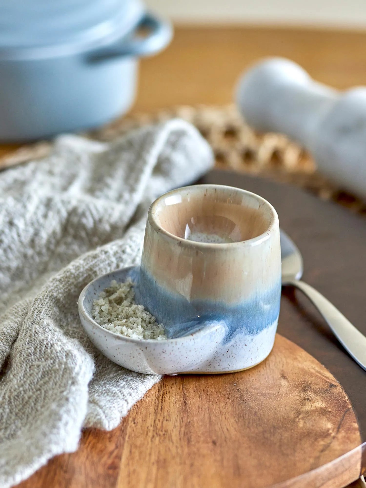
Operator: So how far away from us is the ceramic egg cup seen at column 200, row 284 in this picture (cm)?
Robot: 33.5
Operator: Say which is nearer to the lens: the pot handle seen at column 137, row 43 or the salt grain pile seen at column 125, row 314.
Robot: salt grain pile
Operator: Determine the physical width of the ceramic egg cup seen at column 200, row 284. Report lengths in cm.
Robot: 8.6
